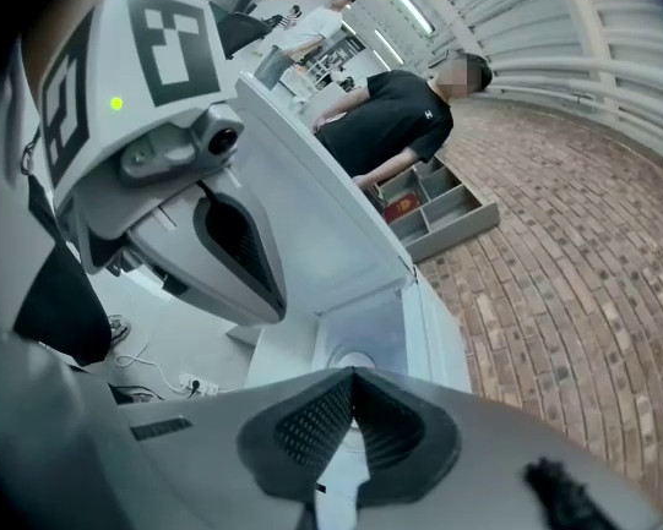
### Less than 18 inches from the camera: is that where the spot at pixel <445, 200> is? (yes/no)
No

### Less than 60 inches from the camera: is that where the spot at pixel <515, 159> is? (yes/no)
Yes

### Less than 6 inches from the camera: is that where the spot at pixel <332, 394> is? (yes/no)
Yes

